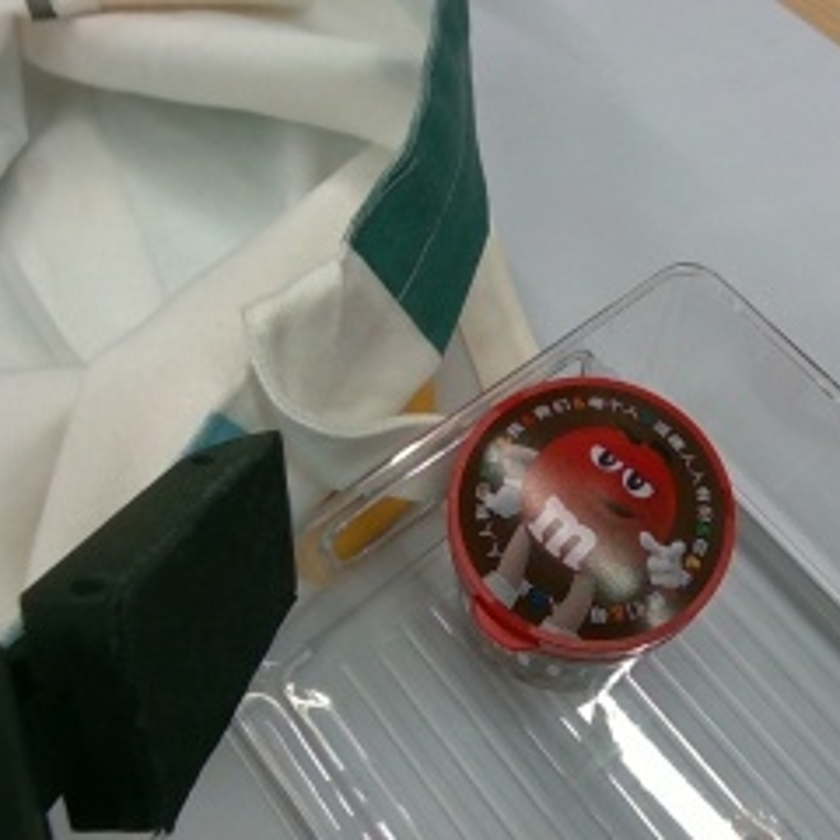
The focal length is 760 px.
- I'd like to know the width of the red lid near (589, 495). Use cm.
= 6.2
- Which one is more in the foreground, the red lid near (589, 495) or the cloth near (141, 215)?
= red lid
